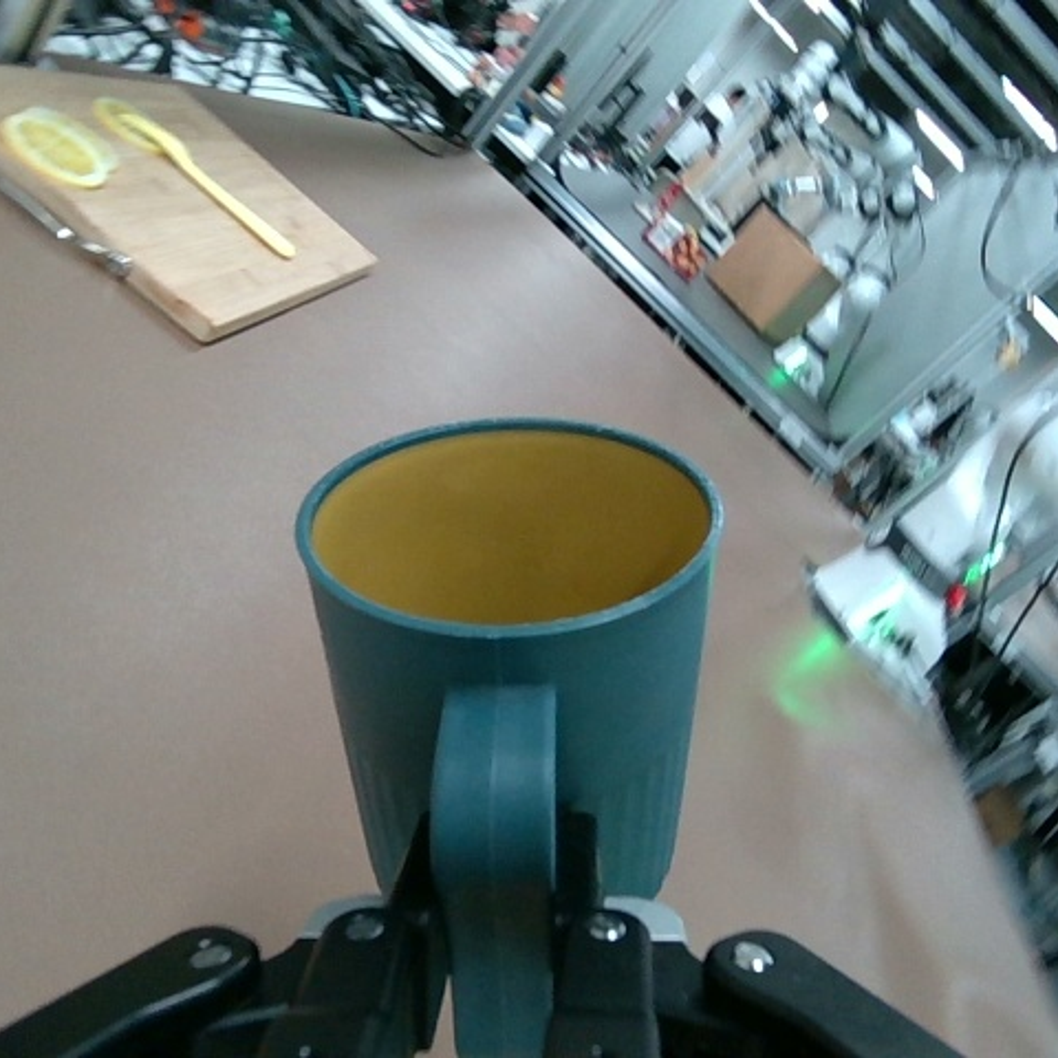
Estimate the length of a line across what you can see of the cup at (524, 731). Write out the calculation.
Real span ≈ 7.0 cm
Edges: (352, 772), (696, 692)
Apparent span = √((696 - 352)² + (772 - 692)²) = 353 px
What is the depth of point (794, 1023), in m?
0.10
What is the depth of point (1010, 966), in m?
0.77
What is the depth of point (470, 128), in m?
1.67
